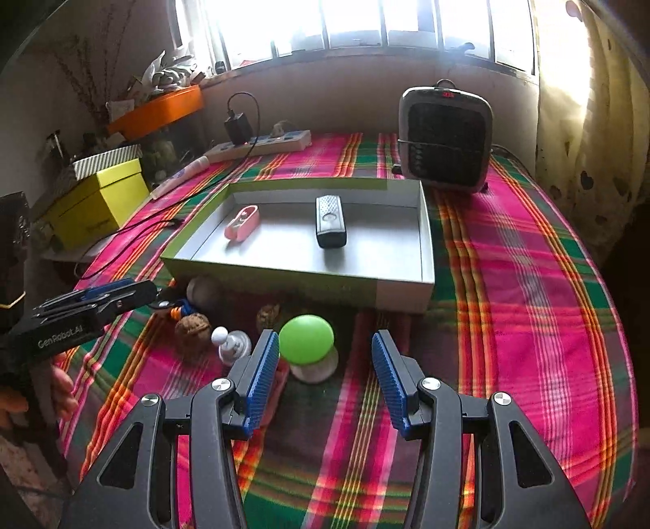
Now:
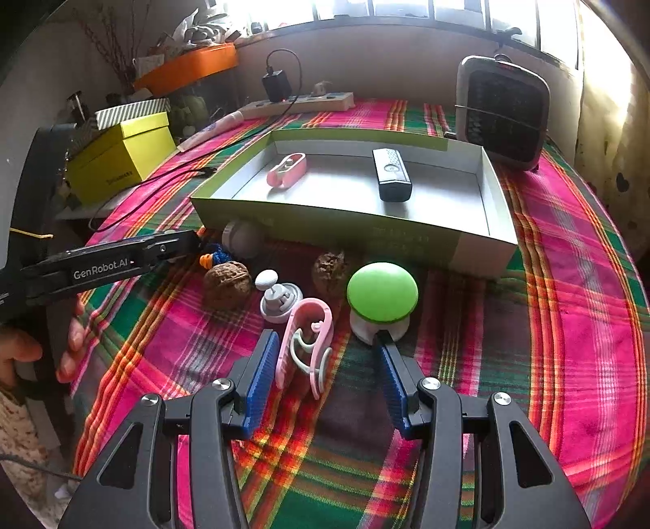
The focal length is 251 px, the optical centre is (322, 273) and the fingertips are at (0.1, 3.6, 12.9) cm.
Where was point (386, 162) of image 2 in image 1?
[325, 211]
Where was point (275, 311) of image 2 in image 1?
[230, 358]
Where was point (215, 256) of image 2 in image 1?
[183, 309]
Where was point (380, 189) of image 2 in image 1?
[318, 239]
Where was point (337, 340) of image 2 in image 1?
[279, 376]
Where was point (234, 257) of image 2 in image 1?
[198, 309]
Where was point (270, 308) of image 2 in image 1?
[226, 355]
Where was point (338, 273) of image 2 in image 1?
[275, 322]
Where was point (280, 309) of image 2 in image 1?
[233, 356]
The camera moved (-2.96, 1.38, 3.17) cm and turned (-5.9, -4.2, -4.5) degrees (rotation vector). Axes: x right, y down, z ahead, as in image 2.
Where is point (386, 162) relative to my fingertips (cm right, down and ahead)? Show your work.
In image 1: (325, 211)
Lens distortion: too large to triangulate
Depth ≈ 19.8 cm
Right of the camera ≈ 5.5 cm
Down from the camera ≈ -9.6 cm
From the fingertips = (right, down, depth) − fingertips = (5.5, -9.6, 19.8) − (0.1, 3.6, 12.9) = (5.4, -13.2, 6.9) cm
Would closing now pinch that exact spot? no
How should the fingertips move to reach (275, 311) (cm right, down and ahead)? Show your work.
In image 1: (230, 358)
Lens distortion: too large to triangulate
Depth ≈ 13.4 cm
Right of the camera = (x − centre x) × depth ÷ focal length = (275 − 322) × 13.4 ÷ 251 = -2.5 cm
Down from the camera = (y − centre y) × depth ÷ focal length = (311 − 273) × 13.4 ÷ 251 = 2.0 cm
From the fingertips = (right, down, depth) − fingertips = (-2.5, 2.0, 13.4) − (0.1, 3.6, 12.9) = (-2.6, -1.6, 0.5) cm
Would closing now pinch that exact spot? maybe
